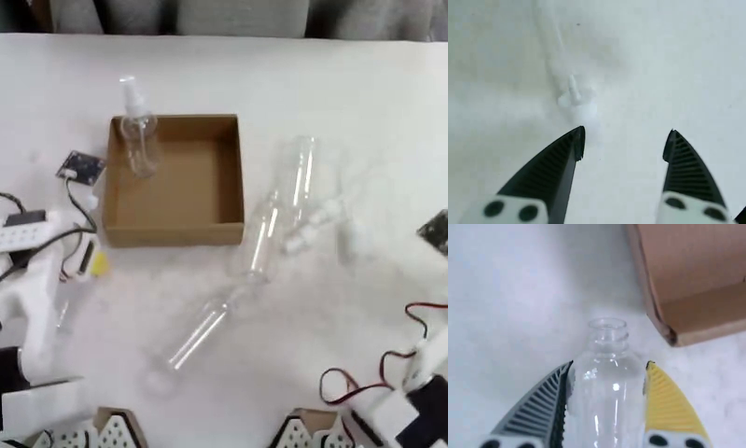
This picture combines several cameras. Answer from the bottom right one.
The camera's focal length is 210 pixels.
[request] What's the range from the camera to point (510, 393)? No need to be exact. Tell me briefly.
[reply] In camera coordinates, point (510, 393) has a depth of 0.14 m.
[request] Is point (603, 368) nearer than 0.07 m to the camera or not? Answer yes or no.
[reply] no
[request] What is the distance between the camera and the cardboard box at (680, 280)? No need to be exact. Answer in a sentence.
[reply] From the lens, the cardboard box at (680, 280) is about 0.11 m away.
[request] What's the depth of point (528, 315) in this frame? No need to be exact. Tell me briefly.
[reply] The scene depth at point (528, 315) is 0.13 m.
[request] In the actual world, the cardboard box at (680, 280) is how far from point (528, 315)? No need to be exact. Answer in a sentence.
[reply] A string stretched from the cardboard box at (680, 280) to point (528, 315) would measure 0.09 m.
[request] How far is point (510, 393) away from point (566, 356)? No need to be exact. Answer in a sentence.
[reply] Point (566, 356) lies at a distance from point (510, 393) of about 0.05 m.
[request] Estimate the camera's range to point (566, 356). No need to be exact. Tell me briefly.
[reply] The distance from the camera to point (566, 356) is 0.13 m.
